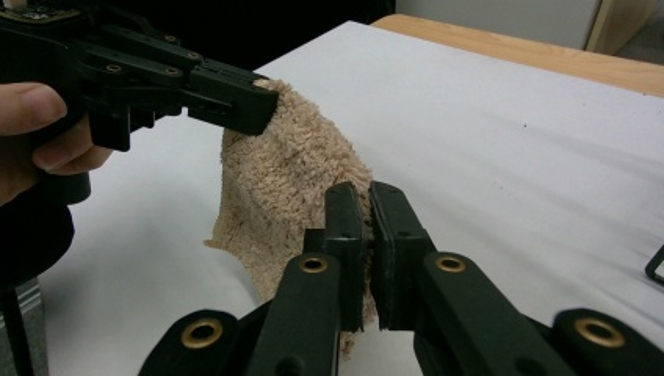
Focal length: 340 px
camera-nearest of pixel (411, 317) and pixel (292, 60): pixel (411, 317)
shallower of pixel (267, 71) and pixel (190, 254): pixel (190, 254)
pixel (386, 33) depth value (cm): 50
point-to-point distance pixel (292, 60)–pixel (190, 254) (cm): 34
